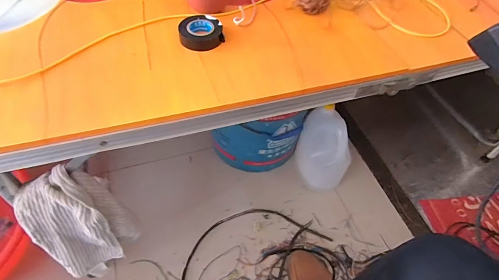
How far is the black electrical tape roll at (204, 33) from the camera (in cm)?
45.6
